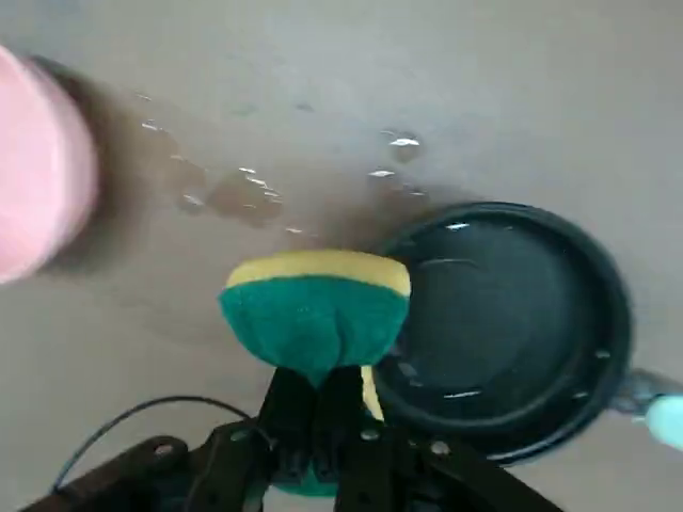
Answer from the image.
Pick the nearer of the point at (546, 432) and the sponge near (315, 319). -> sponge near (315, 319)
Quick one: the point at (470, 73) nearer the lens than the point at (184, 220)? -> yes
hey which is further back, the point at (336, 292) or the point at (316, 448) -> point at (336, 292)
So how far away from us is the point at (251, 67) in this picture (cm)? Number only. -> 22.9
